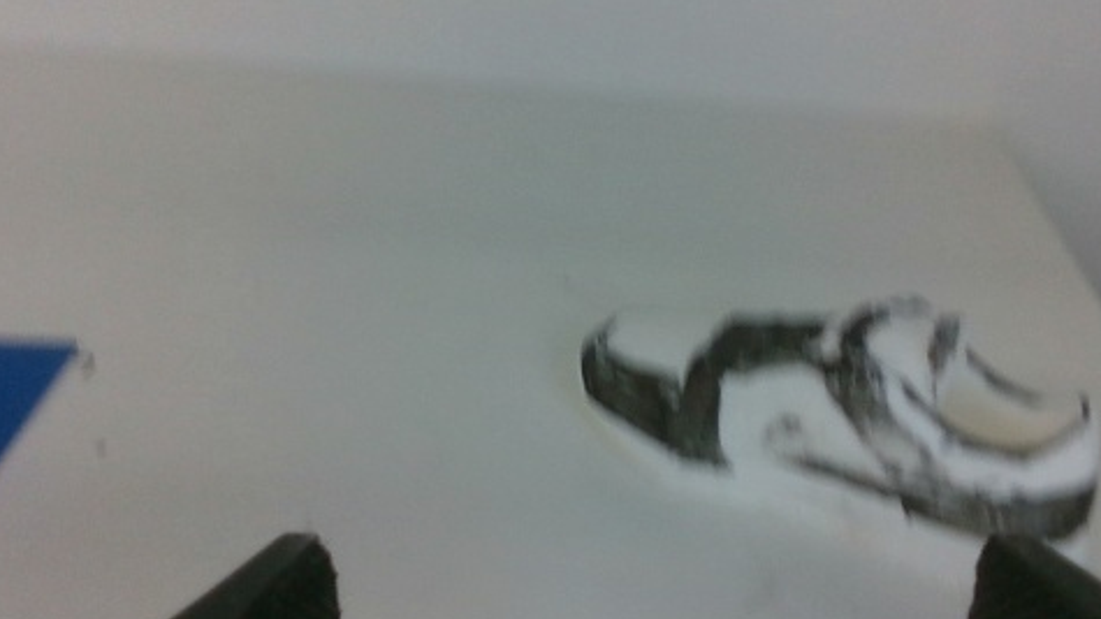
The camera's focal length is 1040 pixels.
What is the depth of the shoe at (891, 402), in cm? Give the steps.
True span ≈ 15.5 cm
Opposite edges: (593, 332), (1094, 450)
Apparent span = sqrt((1094 - 593)^2 + (450 - 332)^2) = 515 px
Depth = focal length * true span / apparent span = 1040 * 15.5 / 515 = 31.3 cm
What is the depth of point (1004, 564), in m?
0.108
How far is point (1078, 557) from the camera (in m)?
0.318
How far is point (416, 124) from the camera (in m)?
0.589
